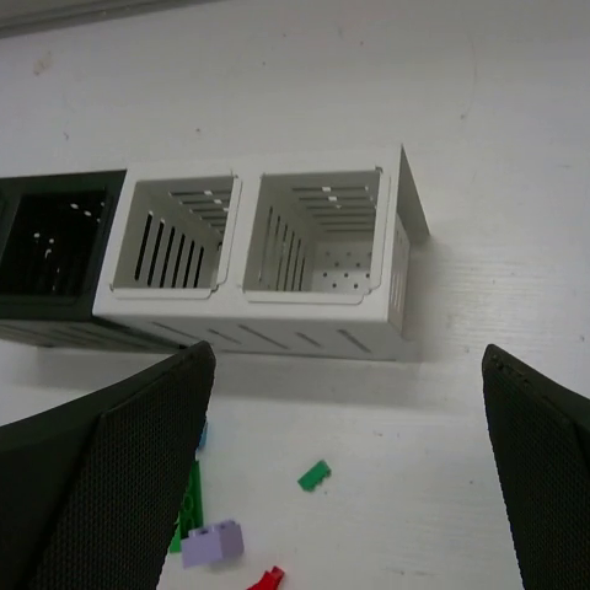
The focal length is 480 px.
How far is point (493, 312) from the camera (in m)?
0.365
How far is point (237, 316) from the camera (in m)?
0.270
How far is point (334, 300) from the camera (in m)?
0.258
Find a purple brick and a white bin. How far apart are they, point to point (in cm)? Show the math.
Purple brick: at (216, 541), depth ≈ 33.8 cm
White bin: at (266, 255), depth ≈ 30.2 cm
Difference across the image ≈ 20.4 cm
Depth difference = 33.8 − 30.2 = 3.6 cm
Straight-line distance = √(difference across the image² + depth difference²) = √(20.4² + 3.6²) = 20.7 cm
